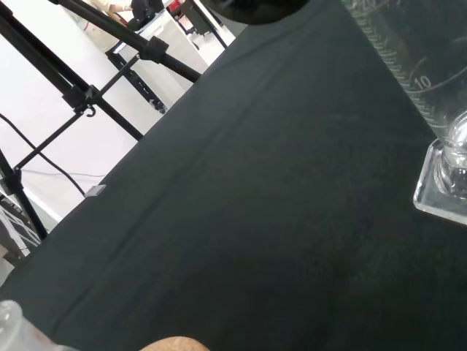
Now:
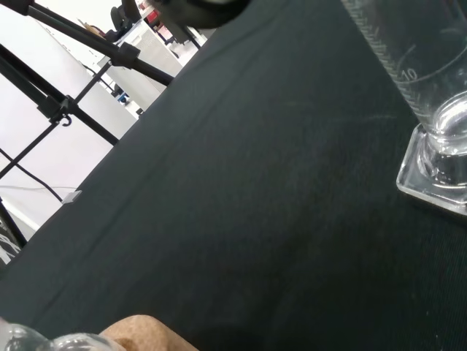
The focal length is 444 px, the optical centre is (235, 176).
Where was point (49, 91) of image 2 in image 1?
[75, 80]
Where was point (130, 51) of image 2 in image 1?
[159, 46]
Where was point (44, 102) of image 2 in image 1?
[70, 91]
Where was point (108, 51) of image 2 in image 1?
[137, 45]
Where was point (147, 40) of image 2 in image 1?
[169, 30]
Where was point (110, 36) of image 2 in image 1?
[133, 24]
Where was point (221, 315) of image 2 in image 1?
[264, 341]
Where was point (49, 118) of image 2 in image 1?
[73, 108]
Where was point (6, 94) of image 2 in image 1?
[28, 79]
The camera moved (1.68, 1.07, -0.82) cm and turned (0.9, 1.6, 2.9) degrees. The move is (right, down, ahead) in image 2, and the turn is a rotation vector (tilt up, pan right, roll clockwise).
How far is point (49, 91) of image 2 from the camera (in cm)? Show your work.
Match in image 1: (75, 80)
Lens distortion: small
Without the rotation = (75, 80) rotated by (-0.9, -1.6, -2.9) degrees = (57, 95)
Shift in x = 57 - 49 = 8 px, too small to triangulate
Estimated depth ≈ 83.9 cm
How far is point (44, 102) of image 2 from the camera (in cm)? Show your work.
Match in image 1: (70, 91)
Lens distortion: small
Without the rotation = (70, 91) rotated by (-0.9, -1.6, -2.9) degrees = (52, 106)
Shift in x = 52 - 44 = 8 px, too small to triangulate
Estimated depth ≈ 81.0 cm
